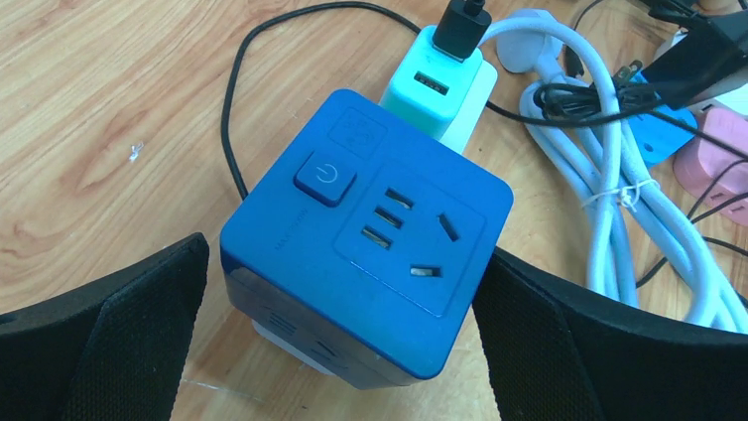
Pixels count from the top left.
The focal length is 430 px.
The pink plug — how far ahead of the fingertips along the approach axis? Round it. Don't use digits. Nine centimetres.
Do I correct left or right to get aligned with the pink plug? Right.
